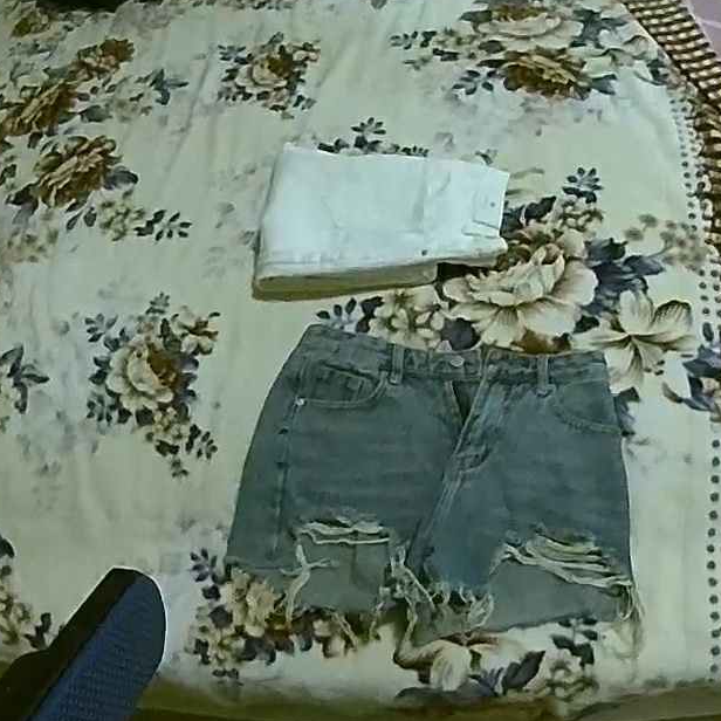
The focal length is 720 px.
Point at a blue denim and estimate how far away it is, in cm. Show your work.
Pixel: (447, 489)
Edges: (244, 468), (628, 509)
Size in the image = √((628 - 244)² + (509 - 468)²) = 386 px
True size ≈ 47.5 cm
Distance = focal length × true size / size in the image = 720 × 47.5 / 386 = 88.6 cm
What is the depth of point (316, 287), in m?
0.980
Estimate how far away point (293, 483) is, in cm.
86.3
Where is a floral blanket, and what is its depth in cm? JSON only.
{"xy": [63, 198], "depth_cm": 109.3}
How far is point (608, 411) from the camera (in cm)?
88.5
